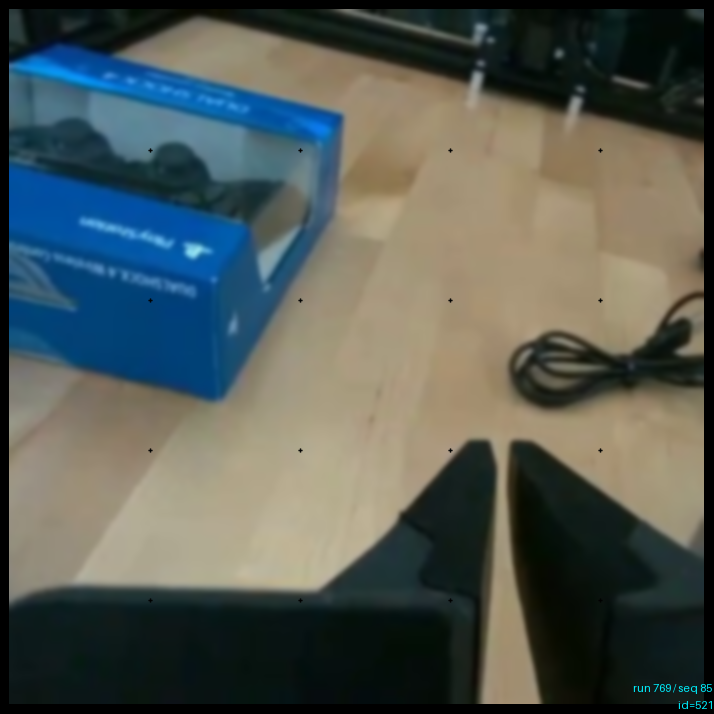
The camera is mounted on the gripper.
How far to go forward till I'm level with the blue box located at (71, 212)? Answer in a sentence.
In the gripper's forward direction, the gap from the tips to the blue box located at (71, 212) measures 0.151 metres.
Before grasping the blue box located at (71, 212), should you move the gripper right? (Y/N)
N
